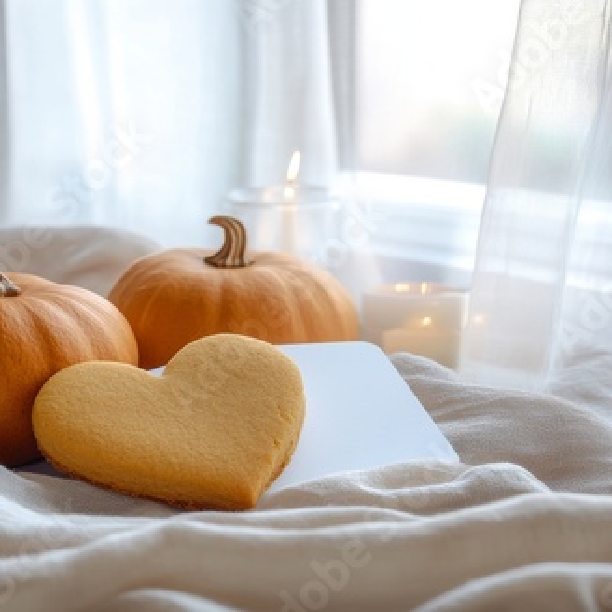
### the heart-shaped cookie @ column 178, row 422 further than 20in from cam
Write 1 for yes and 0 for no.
1

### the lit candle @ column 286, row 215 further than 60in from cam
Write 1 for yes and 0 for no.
0

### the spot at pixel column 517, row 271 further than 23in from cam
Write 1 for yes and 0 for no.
1

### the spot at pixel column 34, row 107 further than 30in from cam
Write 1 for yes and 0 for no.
1

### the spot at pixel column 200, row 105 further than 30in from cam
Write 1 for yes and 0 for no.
1

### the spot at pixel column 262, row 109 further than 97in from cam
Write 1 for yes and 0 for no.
0

